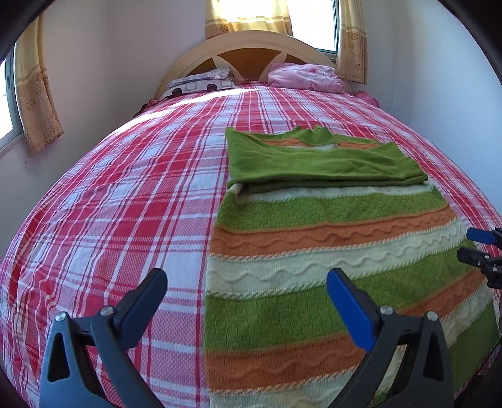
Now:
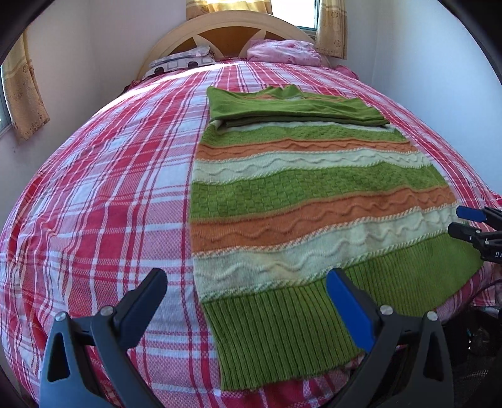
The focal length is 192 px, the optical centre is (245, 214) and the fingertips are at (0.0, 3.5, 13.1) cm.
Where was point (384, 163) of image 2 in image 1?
[429, 256]
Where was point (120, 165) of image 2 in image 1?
[120, 231]
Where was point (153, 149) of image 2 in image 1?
[159, 215]
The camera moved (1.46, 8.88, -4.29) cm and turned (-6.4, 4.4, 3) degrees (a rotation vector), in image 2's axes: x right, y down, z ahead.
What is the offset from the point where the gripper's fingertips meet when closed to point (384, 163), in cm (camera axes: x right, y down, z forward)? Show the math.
Same point in image 1: (429, 256)
Lens distortion: too large to triangulate
Depth by eye: about 20.1 cm
Right of the camera: about 18.6 cm
Down from the camera: about -6.9 cm
From the fingertips = (right, down, depth) - fingertips = (18.6, -6.9, 20.1) - (0.0, 3.5, 13.1) = (18.6, -10.4, 7.0) cm
Would closing now pinch that exact spot? no
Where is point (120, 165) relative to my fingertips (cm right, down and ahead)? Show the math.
Same point in image 1: (120, 231)
Lens distortion: too large to triangulate
Depth by eye: about 25.9 cm
Right of the camera: about -20.5 cm
Down from the camera: about -8.1 cm
From the fingertips = (right, down, depth) - fingertips = (-20.5, -8.1, 25.9) - (0.0, 3.5, 13.1) = (-20.5, -11.6, 12.8) cm
Would closing now pinch that exact spot? no
